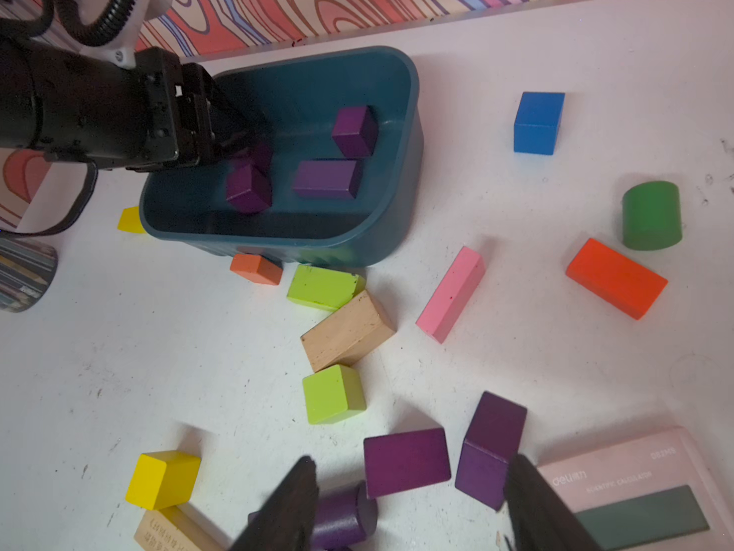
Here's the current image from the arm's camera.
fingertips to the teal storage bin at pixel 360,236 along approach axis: 0.146 m
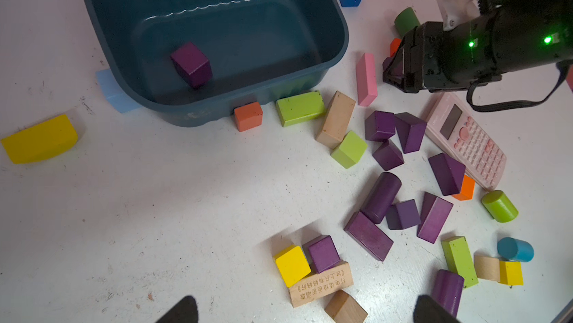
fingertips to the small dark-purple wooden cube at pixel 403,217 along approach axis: 0.168 m
